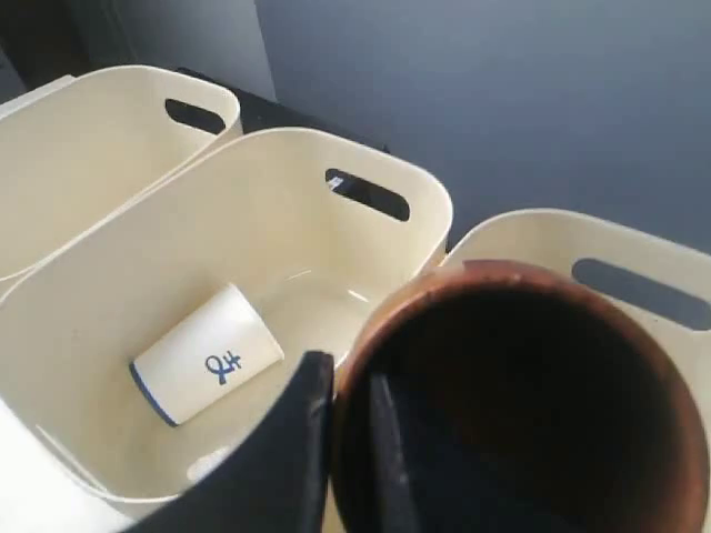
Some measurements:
Estimate the white paper cup's real width, not how big it looks in the image.
(A) 21.4 centimeters
(B) 11.1 centimeters
(C) 3.0 centimeters
(D) 5.8 centimeters
D
what depth is the white paper cup at
(A) 24.1 centimeters
(B) 37.3 centimeters
(C) 15.6 centimeters
(D) 57.6 centimeters
B
